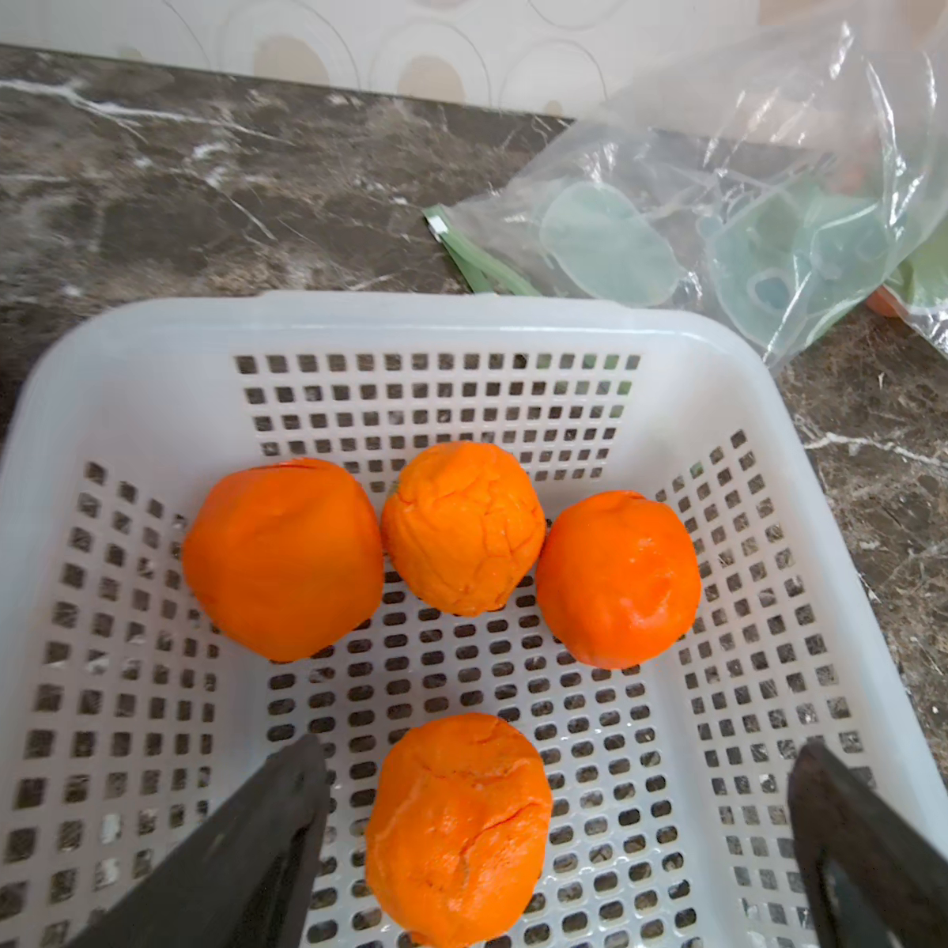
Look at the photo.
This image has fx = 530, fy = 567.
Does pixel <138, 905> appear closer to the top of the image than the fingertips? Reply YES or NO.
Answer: NO
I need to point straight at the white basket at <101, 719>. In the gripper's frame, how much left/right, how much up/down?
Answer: left 131mm and down 42mm
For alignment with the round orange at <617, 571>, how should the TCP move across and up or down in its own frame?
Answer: right 26mm and down 40mm
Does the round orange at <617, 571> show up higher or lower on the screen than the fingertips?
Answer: higher
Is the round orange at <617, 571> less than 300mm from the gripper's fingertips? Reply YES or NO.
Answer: YES
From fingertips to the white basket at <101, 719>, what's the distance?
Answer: 145mm
